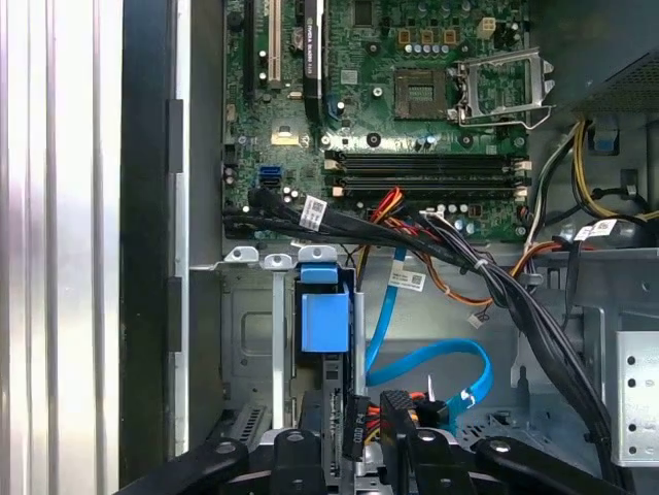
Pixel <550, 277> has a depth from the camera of 29.3 cm.
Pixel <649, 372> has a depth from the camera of 18.2 cm.
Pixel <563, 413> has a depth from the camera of 28.8 cm.
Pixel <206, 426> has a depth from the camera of 26.6 cm.
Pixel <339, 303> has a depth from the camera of 18.5 cm.
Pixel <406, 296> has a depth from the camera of 34.1 cm.
